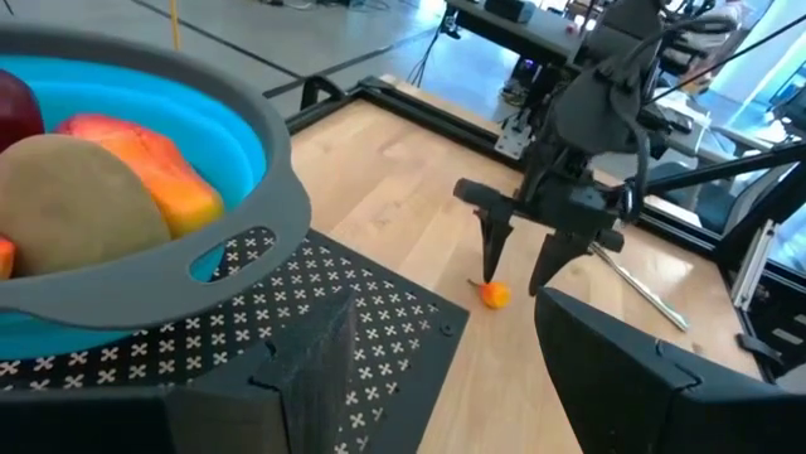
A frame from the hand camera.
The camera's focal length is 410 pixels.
**From the wrist camera view, is the blue bowl located at (79, 86) on the gripper's left side? (yes/no)**
yes

**From the wrist camera view, is the fruit located at (185, 197) on the gripper's left side? (yes/no)**
yes

